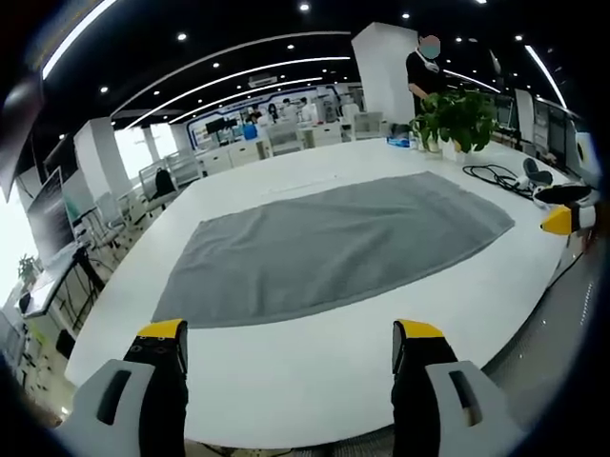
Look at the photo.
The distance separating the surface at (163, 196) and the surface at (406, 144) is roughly 102.8 inches.
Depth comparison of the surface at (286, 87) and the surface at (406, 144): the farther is the surface at (286, 87).
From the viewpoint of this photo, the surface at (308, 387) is 5.9 inches away.
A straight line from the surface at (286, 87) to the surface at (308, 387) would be 272.4 inches long.
